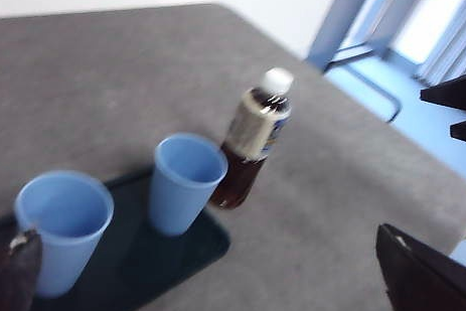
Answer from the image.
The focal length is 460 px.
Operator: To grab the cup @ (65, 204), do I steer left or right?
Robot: Left, no doubt.
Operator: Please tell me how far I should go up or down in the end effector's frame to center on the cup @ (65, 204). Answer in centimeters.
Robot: For the arm to point straight at the cup @ (65, 204), its up/down shift in the gripper's frame is 16.0 cm down.
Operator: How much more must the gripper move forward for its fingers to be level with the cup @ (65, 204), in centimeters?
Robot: About 29.9 cm along the axis.
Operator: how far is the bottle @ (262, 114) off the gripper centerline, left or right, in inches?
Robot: Roughly 2.4 in to the right for the bottle @ (262, 114).
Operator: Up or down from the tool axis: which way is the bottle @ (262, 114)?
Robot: In the gripper frame, pointing straight at the bottle @ (262, 114) requires the gripper to move down.
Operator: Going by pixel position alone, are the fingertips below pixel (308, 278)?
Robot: No.
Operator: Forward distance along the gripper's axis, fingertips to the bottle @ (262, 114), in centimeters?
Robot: It's 41.4 cm.
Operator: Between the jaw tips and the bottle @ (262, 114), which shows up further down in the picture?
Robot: The jaw tips are further down in the picture.
